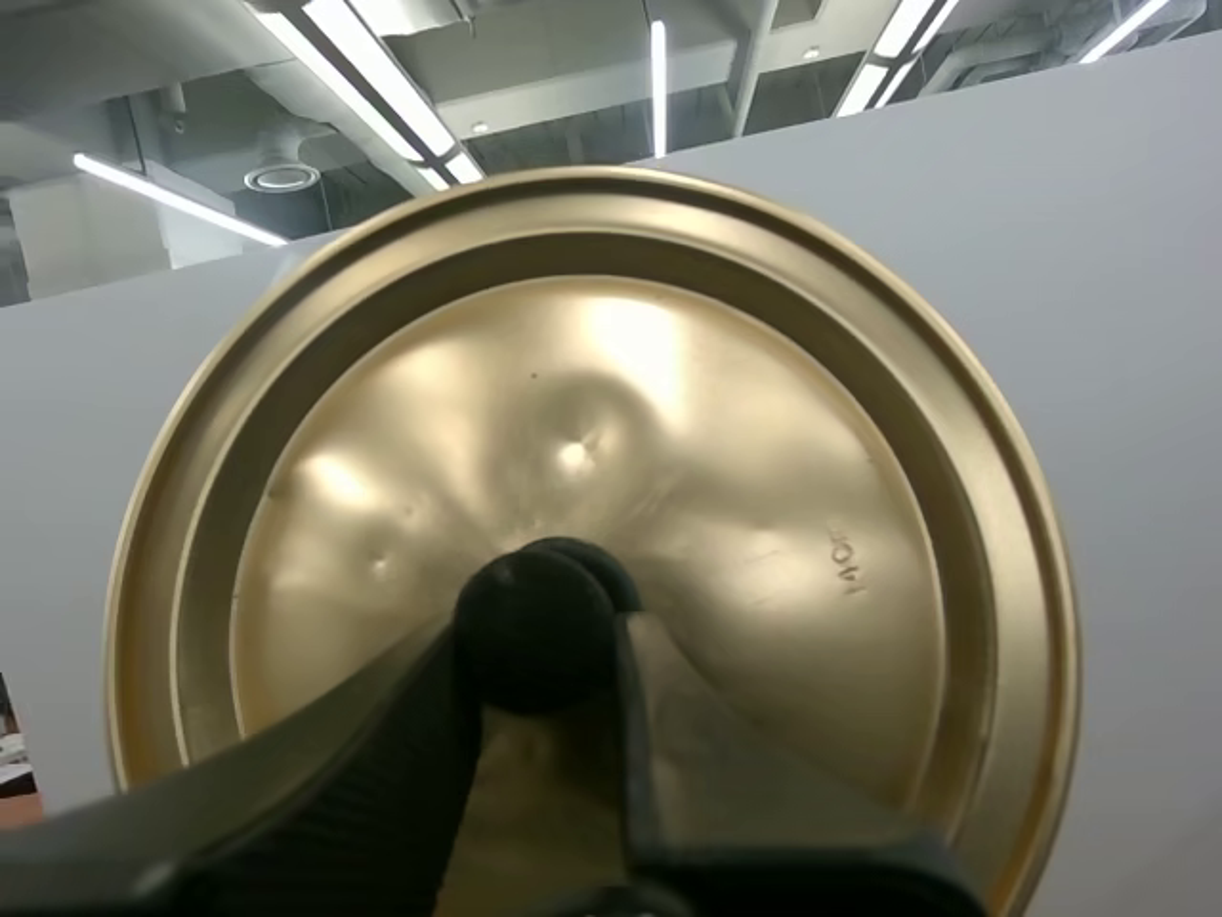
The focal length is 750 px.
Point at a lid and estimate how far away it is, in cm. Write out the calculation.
Location: (642, 363)
Edge pixels: (159, 444), (1068, 577)
Span in pixels = sqrt((1068 - 159)^2 + (577 - 444)^2) = 919 px
Physical span ≈ 17.7 cm
Distance from the camera = focal length * physical span / span in pixels = 750 * 17.7 / 919 = 14.4 cm
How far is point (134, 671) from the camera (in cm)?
14.8
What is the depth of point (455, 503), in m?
0.15
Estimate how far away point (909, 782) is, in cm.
13.6
